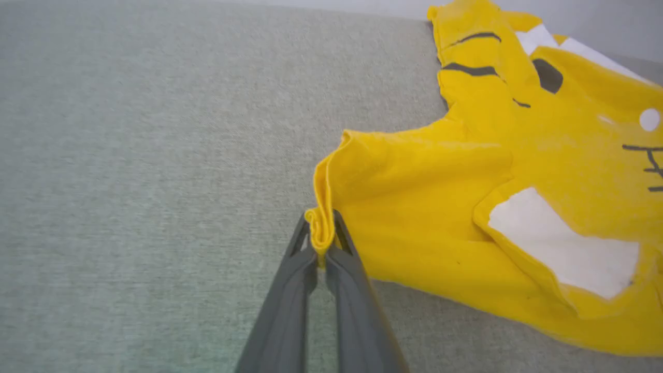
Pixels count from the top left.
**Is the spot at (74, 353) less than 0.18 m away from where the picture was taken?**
yes

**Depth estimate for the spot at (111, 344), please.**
0.101 m

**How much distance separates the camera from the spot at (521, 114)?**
0.184 m

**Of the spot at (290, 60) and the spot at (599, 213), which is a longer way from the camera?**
the spot at (290, 60)

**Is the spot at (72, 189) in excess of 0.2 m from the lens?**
no

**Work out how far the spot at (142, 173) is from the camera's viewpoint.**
0.134 m

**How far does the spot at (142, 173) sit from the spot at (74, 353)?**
0.086 m

